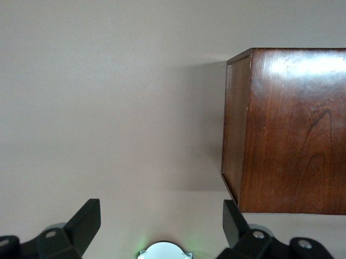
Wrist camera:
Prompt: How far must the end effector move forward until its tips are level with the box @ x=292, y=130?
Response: about 0.256 m

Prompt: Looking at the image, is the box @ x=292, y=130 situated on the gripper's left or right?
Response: right

